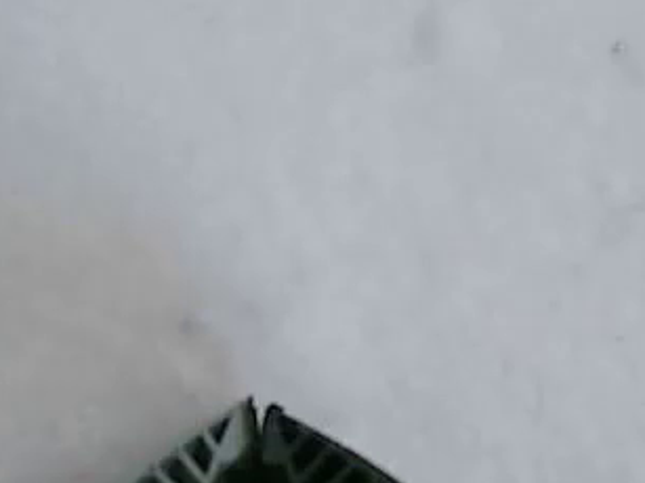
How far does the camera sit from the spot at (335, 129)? About 0.127 meters.
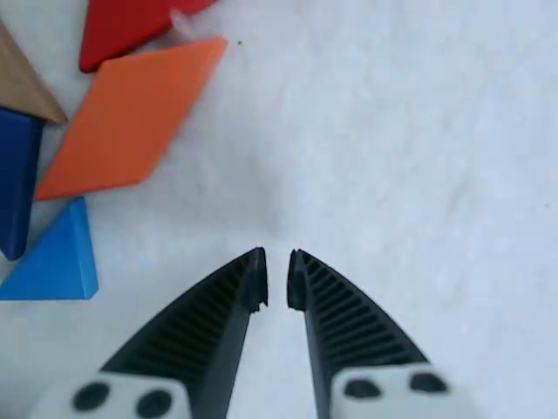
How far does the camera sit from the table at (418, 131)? About 0.132 meters.
